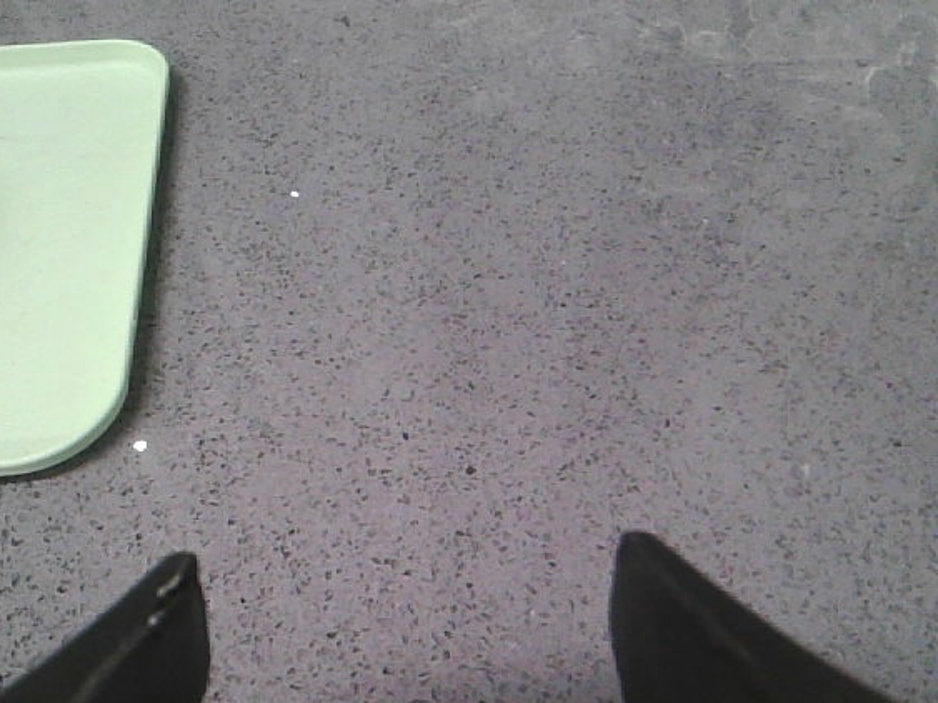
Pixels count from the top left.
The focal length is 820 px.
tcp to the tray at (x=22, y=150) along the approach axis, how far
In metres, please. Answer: About 0.311 m.
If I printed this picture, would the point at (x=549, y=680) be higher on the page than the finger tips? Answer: No.
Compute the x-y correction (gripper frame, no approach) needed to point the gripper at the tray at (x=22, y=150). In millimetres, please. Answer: 186 mm left, then 35 mm up.
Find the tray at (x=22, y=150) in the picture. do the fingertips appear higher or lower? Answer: Lower.
